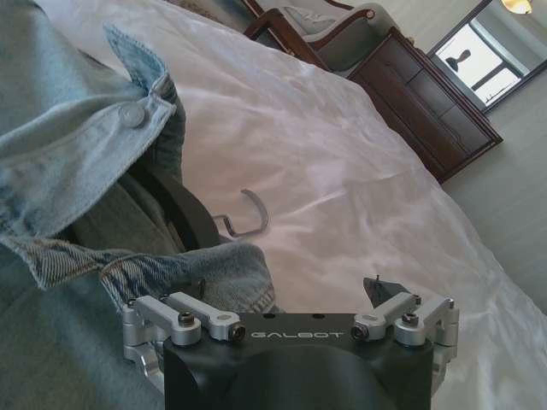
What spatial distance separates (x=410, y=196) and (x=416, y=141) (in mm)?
1788

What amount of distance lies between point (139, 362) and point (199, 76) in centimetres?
42.9

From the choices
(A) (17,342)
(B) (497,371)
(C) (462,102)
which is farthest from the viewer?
(C) (462,102)

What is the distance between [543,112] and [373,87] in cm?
116.9

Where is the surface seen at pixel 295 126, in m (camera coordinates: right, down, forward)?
(0.048, -0.148, 0.613)

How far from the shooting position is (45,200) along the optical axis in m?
0.175

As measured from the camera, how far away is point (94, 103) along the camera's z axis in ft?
0.695

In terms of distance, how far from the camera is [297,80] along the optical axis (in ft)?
2.591

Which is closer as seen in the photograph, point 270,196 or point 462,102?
point 270,196

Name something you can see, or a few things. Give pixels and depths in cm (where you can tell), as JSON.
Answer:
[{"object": "hanger", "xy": [192, 218]}, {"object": "denim jacket", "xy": [69, 145], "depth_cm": 19.6}]

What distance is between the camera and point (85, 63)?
0.822 feet

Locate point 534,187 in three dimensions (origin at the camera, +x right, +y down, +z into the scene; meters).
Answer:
(1.936, -0.143, 2.397)

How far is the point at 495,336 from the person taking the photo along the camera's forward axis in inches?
25.48

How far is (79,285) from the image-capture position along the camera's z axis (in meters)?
0.168

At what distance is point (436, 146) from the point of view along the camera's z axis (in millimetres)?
2332

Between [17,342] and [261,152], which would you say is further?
[261,152]

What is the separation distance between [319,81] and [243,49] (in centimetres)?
29.2

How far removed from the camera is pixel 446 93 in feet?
7.396
